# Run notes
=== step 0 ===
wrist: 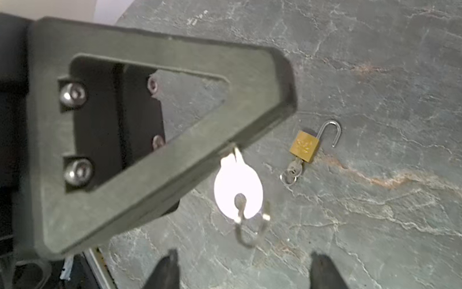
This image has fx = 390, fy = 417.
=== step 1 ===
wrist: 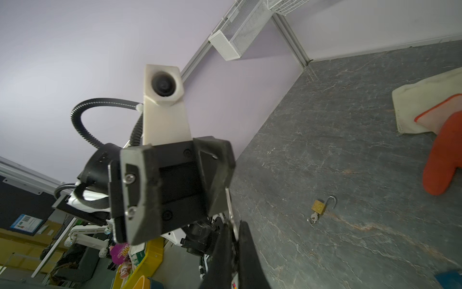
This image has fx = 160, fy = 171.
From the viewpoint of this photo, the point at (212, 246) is 44.2 cm away.
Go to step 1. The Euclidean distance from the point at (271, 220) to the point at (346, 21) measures 63.4 cm.
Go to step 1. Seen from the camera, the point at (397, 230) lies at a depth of 27.1 cm.
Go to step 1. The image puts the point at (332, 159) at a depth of 41.9 cm.
